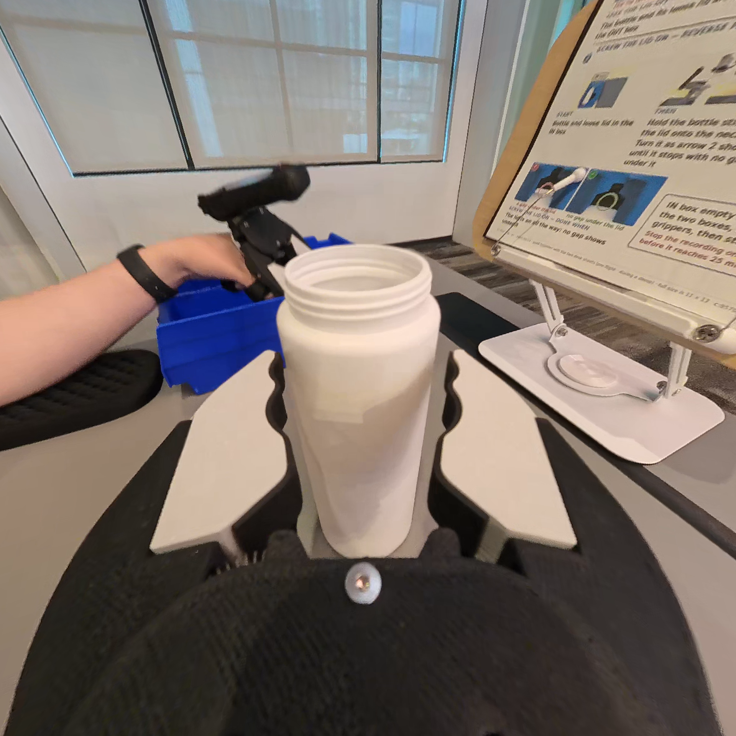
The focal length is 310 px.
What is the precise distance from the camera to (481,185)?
9.787 ft

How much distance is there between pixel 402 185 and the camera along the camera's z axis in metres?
2.962

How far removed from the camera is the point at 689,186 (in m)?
0.222

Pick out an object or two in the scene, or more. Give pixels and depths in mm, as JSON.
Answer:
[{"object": "dark mat", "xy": [470, 314], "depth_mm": 518}, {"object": "blue bin", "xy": [215, 338], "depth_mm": 328}, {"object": "white tilting stand", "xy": [597, 398], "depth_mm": 348}, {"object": "white bottle", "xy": [358, 398], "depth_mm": 126}]

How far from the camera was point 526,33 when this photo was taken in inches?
99.78

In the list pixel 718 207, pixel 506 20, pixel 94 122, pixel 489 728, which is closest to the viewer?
pixel 489 728

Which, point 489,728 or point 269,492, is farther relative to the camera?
point 269,492

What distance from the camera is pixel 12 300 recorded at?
32.3 cm

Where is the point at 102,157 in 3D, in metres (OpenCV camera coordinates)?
(-1.742, -1.384, 2.029)

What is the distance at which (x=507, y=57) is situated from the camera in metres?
2.447

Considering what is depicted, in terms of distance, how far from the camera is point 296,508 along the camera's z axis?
0.078 metres

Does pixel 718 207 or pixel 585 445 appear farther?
pixel 585 445

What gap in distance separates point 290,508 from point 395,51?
3476 millimetres

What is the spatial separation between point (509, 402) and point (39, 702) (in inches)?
4.31

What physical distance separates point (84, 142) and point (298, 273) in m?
2.902

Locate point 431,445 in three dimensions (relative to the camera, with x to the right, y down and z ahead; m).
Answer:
(0.063, 0.076, 0.304)

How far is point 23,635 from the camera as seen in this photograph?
192mm

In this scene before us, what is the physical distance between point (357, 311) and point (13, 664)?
0.292m
